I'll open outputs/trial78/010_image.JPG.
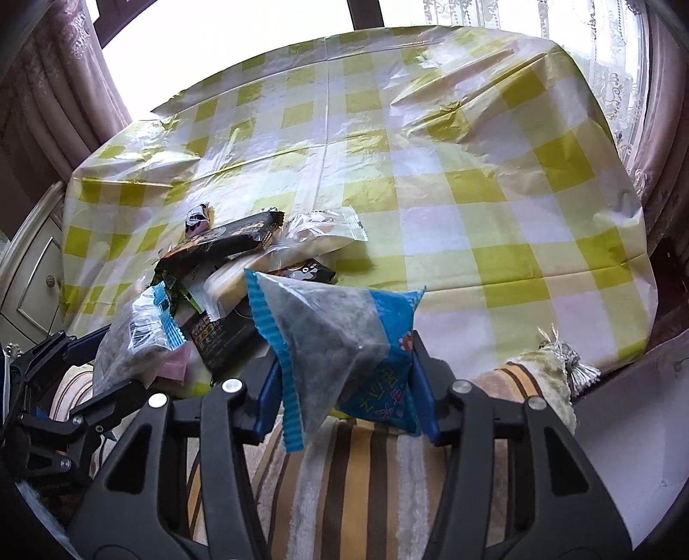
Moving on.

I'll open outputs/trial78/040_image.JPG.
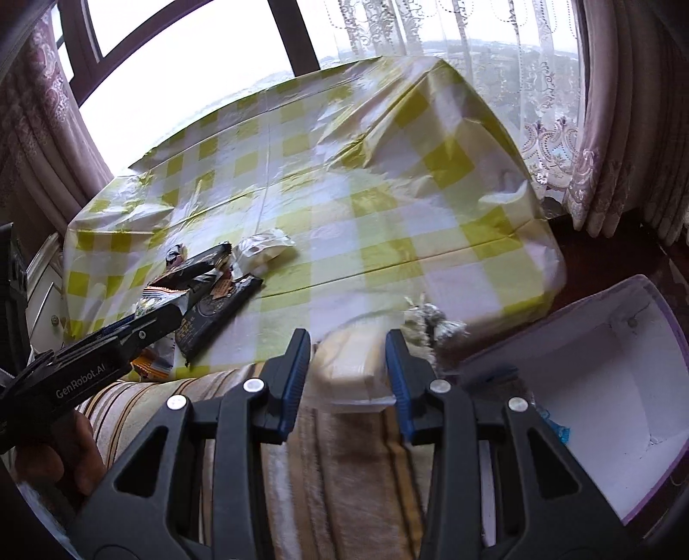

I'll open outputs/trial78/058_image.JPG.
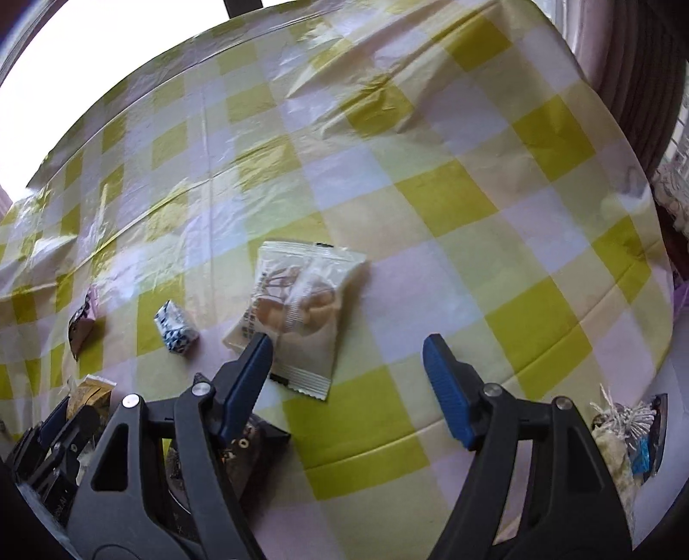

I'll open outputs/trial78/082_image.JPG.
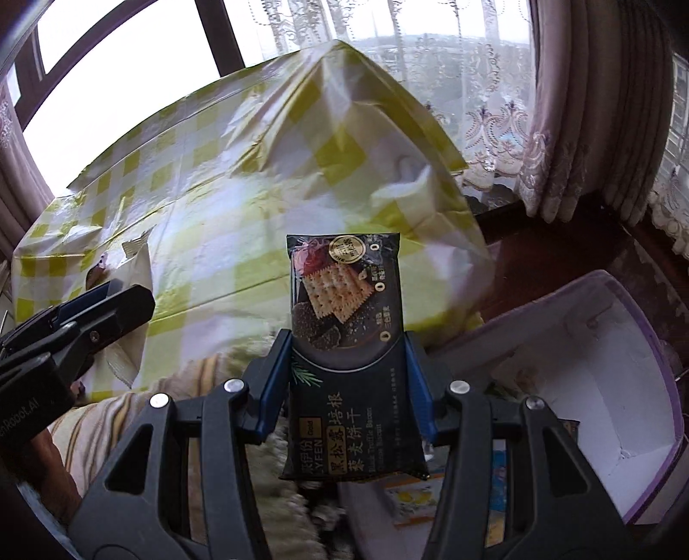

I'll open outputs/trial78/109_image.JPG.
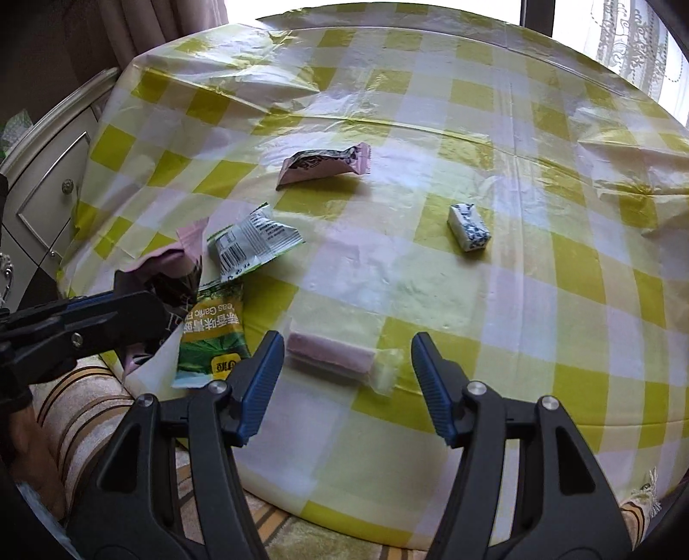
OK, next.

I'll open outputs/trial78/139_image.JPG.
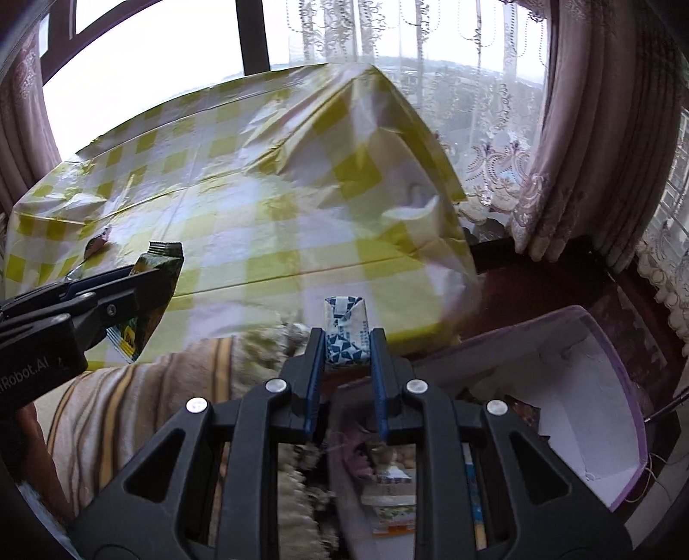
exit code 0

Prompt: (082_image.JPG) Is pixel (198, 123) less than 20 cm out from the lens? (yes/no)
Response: No

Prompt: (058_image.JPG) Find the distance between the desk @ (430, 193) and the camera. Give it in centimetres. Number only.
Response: 17.1

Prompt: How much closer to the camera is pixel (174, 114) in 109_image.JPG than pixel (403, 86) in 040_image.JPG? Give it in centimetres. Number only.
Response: 6.1

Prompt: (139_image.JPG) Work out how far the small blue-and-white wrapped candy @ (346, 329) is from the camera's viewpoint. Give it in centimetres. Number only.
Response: 12.0

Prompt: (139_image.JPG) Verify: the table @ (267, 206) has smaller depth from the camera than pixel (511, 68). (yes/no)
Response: Yes

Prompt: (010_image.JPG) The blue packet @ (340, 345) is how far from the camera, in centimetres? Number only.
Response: 9.4

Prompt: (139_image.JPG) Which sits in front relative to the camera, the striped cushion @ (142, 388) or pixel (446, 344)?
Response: striped cushion @ (142, 388)

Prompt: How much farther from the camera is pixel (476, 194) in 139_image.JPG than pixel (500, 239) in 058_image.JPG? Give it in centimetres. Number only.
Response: 80.3

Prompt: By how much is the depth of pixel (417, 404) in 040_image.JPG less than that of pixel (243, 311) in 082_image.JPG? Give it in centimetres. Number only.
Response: 13.3

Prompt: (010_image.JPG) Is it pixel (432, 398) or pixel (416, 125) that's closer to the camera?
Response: pixel (432, 398)

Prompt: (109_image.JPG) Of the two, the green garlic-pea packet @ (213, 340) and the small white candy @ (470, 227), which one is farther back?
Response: small white candy

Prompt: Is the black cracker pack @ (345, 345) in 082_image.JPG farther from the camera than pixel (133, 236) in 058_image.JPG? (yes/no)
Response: No

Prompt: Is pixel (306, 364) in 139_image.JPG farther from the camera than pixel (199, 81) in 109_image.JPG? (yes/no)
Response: No

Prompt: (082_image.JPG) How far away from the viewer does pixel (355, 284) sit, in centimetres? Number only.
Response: 12.2

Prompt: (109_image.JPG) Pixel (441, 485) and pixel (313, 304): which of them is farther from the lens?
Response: pixel (313, 304)

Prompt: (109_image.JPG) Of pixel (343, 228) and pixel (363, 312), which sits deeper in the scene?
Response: pixel (343, 228)

